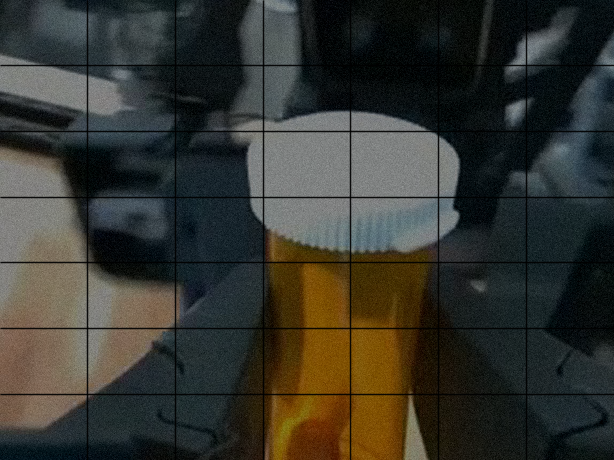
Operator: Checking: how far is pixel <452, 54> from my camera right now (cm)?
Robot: 17.0 cm
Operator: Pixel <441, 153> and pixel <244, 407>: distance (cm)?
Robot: 4.5 cm
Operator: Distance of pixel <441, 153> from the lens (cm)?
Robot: 9.6 cm
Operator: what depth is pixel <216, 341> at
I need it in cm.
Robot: 7.7 cm
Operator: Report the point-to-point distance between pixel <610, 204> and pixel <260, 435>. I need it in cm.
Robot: 13.5 cm
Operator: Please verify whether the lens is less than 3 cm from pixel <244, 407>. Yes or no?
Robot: no
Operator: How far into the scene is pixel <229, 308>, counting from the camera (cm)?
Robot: 8.6 cm
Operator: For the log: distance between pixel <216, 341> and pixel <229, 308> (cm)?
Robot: 1.0 cm
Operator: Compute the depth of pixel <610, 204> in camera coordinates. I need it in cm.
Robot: 18.8 cm
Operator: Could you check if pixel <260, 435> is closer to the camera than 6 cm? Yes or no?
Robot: no
